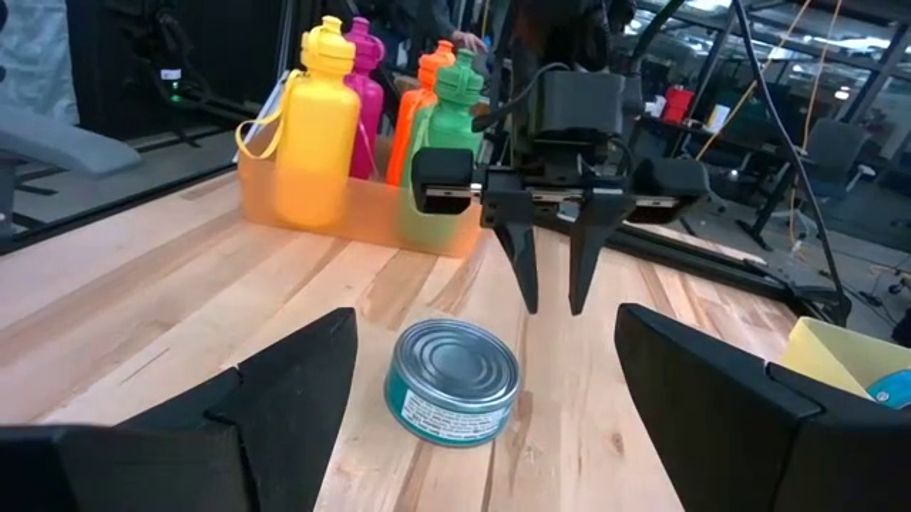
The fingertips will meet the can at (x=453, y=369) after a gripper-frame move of 1.0cm to the left, 11.7cm down and 15.3cm forward.
